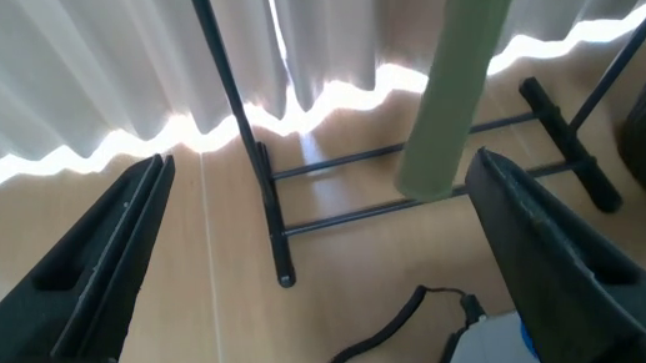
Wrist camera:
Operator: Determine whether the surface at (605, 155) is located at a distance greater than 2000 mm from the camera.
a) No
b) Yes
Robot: a
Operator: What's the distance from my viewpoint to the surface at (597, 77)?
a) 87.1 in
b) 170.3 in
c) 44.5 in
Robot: c
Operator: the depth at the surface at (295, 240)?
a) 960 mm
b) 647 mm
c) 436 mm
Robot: a
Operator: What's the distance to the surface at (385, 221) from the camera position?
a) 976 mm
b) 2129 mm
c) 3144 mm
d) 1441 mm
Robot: a
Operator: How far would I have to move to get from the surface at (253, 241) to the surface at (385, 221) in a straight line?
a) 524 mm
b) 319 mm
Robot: b
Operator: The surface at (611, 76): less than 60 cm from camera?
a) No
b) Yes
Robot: a
